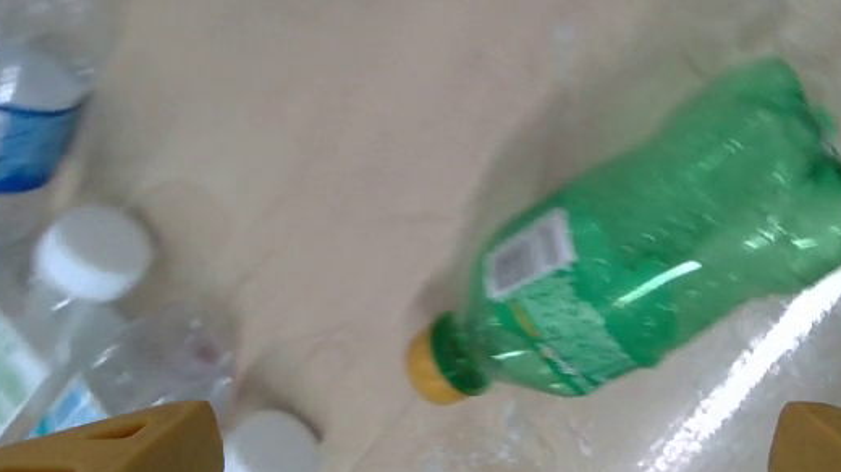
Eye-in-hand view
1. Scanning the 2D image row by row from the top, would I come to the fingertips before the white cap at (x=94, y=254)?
no
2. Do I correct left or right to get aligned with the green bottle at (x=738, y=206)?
right
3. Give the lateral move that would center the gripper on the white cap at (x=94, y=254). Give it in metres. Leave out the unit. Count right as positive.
-0.164
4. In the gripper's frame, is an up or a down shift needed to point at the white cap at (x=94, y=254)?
down
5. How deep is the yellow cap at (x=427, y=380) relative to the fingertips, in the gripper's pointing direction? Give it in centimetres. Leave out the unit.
10.4
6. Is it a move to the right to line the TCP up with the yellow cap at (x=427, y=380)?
no
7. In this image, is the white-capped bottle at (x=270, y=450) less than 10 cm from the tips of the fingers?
no
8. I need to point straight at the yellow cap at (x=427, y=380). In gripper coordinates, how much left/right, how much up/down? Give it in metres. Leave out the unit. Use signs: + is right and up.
(-0.024, -0.085)
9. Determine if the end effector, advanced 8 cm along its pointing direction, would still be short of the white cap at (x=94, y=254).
yes
